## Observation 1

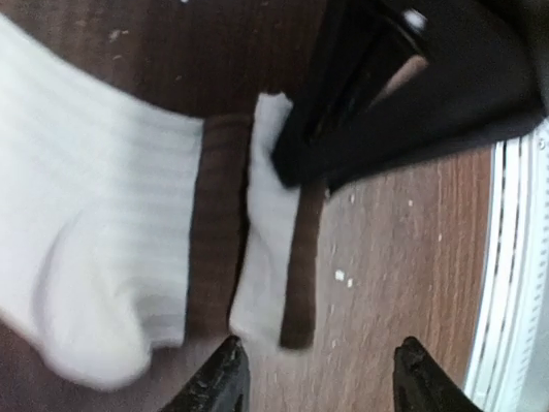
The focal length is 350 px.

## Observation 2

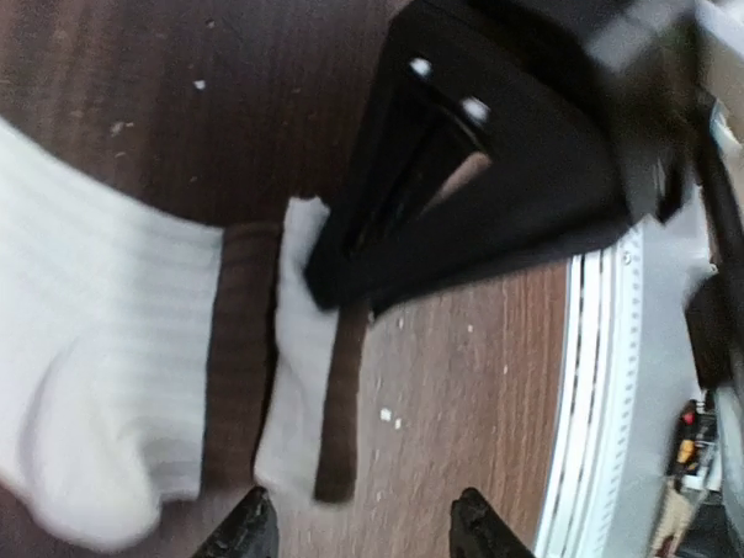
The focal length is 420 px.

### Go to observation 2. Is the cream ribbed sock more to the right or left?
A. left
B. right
A

